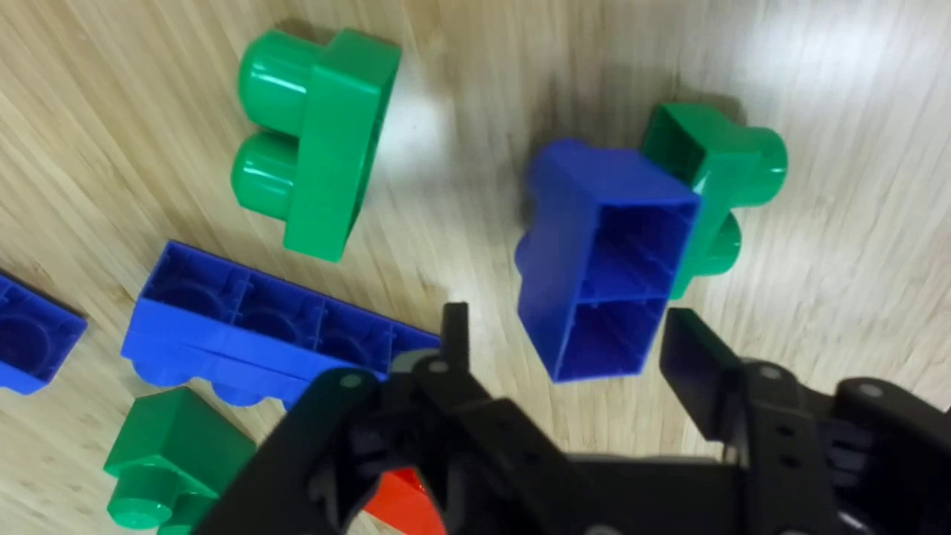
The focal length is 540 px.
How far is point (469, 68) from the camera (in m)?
0.17
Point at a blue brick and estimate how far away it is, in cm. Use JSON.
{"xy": [558, 249], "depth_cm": 16.2}
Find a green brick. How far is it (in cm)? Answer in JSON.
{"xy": [714, 185], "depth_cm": 15.8}
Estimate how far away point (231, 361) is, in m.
0.22
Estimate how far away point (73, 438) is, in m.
0.31
